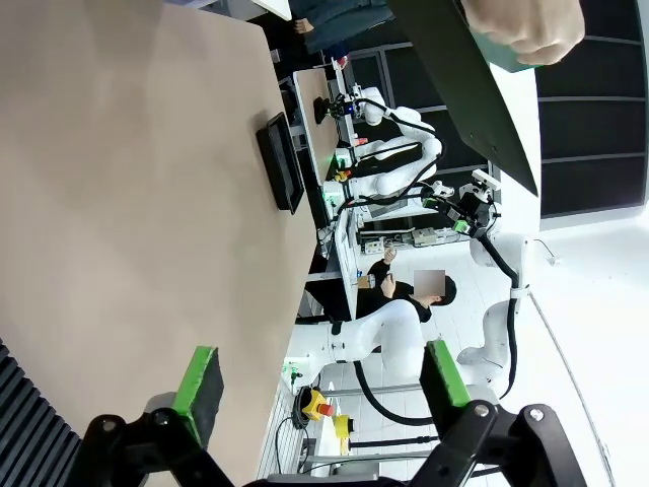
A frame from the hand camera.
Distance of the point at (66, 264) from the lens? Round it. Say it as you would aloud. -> twenty-two centimetres
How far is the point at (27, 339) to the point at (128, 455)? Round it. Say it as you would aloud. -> sixteen centimetres
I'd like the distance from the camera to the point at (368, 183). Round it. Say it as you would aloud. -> one hundred ninety-eight centimetres
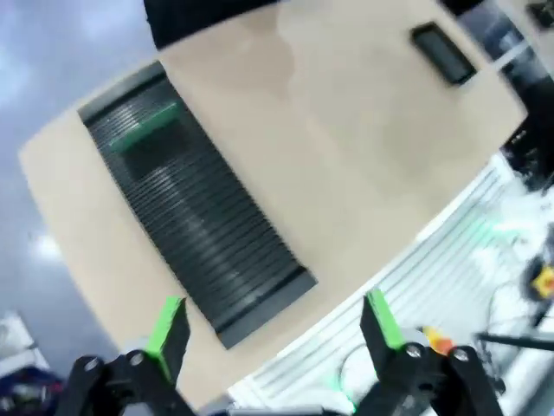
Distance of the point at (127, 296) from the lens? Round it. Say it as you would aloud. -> forty-seven centimetres
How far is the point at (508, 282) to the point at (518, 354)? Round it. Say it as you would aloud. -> twenty-five centimetres
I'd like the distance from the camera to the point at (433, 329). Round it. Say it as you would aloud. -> sixty-six centimetres
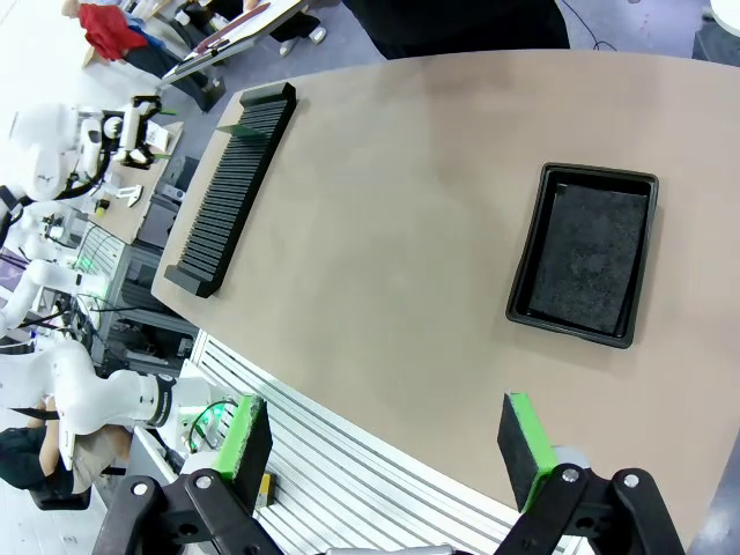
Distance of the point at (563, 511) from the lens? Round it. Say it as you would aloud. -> eight centimetres
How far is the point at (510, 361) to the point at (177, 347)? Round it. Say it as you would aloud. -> two hundred thirty centimetres
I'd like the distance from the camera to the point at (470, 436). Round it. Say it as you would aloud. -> forty-four centimetres
